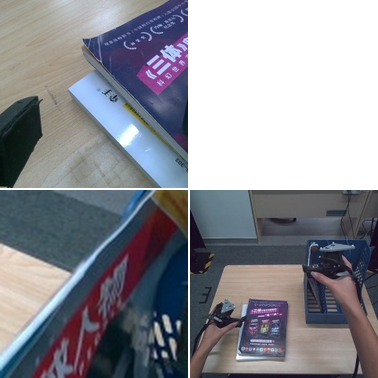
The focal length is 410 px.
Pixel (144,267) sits 251 millimeters from the camera.
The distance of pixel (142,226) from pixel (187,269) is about 96 millimeters.
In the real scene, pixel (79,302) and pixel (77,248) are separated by 1305 millimeters, point to point.
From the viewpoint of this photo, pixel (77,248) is 1470 millimeters away.
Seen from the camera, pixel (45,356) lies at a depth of 156 millimeters.
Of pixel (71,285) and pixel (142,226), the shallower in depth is pixel (71,285).
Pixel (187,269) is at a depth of 300 millimeters.
